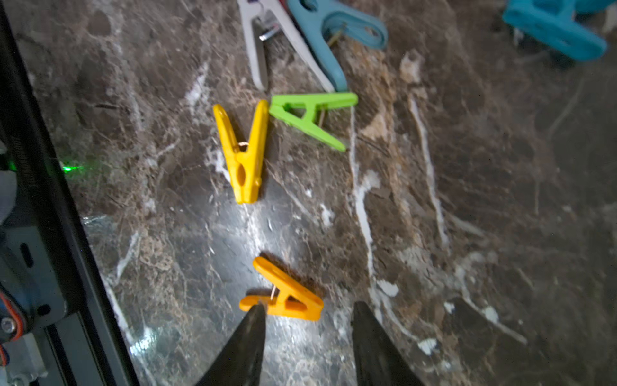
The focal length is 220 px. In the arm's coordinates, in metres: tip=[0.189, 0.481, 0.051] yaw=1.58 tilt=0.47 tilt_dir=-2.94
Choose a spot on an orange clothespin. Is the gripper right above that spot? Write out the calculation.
Orange clothespin: at (284, 298)
Where the gripper would land: (314, 279)
Error right in the picture: about -0.017 m
Error up in the picture: about -0.008 m
Picture right, in the arm's axes = (cos(yaw), sin(yaw)) = (cos(1.58), sin(1.58)) = (-0.009, 1.000)
Picture up, in the arm's axes = (-sin(yaw), cos(yaw)) = (-1.000, -0.009)
Move = error right * picture right + error up * picture up = -0.017 * (-0.009, 1.000) + (-0.008) * (-1.000, -0.009) = (0.008, -0.017) m
New position = tip + move = (0.189, 0.481) + (0.008, -0.017) = (0.197, 0.464) m
Length of the move = sqrt(0.008^2 + (-0.017)^2) = 0.019 m
Lined up (within 0.02 m)? 0.019 < 0.02, so yes
